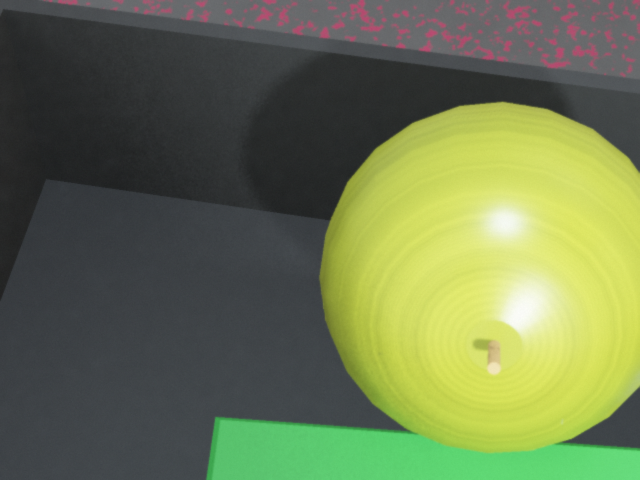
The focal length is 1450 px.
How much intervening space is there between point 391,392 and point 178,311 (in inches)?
4.88

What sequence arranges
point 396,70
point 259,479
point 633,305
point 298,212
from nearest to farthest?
point 633,305 < point 259,479 < point 396,70 < point 298,212

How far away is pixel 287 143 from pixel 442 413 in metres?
0.129

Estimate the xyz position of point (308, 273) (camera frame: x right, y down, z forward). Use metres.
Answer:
(-0.003, 0.010, 0.418)

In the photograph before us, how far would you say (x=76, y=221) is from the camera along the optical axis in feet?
1.408

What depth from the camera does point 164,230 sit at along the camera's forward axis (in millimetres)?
427

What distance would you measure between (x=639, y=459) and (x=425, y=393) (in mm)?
56

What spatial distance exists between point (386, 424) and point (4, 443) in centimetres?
10.2

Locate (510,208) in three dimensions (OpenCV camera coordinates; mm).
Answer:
(37, -6, 283)

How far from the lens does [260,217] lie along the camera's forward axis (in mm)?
430

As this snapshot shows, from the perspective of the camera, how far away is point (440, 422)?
0.299 m

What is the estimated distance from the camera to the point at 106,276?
1.370 feet

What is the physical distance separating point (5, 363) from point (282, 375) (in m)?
0.077

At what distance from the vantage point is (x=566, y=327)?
0.283 metres

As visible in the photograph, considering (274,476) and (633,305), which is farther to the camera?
(274,476)

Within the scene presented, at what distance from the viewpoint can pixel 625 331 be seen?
28.9 centimetres

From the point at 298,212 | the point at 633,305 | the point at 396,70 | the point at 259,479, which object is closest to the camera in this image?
the point at 633,305

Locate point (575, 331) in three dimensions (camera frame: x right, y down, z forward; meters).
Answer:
(0.050, 0.018, 0.284)

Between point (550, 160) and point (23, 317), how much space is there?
0.181 meters

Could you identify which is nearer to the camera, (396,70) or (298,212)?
(396,70)

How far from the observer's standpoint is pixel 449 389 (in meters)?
0.291

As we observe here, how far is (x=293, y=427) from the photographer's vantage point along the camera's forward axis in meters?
0.321

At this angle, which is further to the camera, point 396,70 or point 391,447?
point 396,70
